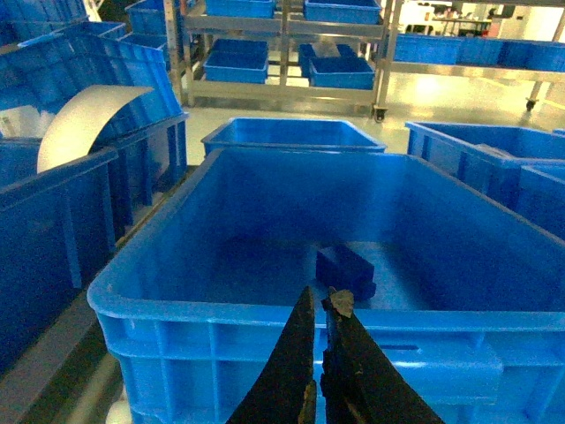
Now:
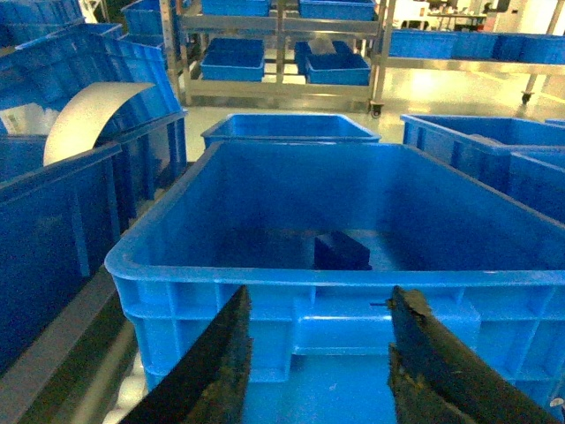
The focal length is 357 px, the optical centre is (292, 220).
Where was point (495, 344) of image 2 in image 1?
[515, 388]
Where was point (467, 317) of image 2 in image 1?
[488, 364]
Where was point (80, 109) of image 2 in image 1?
[75, 115]
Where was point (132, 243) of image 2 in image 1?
[120, 269]
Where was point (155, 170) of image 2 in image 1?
[154, 174]
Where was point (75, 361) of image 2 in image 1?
[61, 384]
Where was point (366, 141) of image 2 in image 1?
[372, 151]
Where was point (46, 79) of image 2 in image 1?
[42, 80]
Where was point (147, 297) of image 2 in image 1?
[134, 332]
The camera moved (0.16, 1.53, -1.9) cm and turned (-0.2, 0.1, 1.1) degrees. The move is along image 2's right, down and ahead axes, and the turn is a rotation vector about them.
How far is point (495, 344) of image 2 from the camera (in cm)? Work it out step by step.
Same point in image 1: (515, 388)
Lens distortion: small
Corrected for the turn = (515, 388) rotated by (0.2, -0.1, -1.1) degrees = (517, 382)
Parallax in y = 382 - 344 = 38 px
Pixels from centre = 382 - 220 = 162 px
Depth = (focal length * move down - pixels from centre * move ahead) / parallax = (357 * 1.53 - 162 * (-1.9)) / 38 = (546.21 - (-307.8)) / 38 = 854.01 / 38 = 22.5 cm
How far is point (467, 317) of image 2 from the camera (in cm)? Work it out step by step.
Same point in image 1: (488, 364)
Lens distortion: small
Corrected for the turn = (488, 364) rotated by (0.2, -0.1, -1.1) degrees = (490, 359)
Parallax in y = 359 - 317 = 42 px
Pixels from centre = 359 - 220 = 139 px
Depth = (focal length * move down - pixels from centre * move ahead) / parallax = (357 * 1.53 - 139 * (-1.9)) / 42 = (546.21 - (-264.1)) / 42 = 810.31 / 42 = 19.3 cm
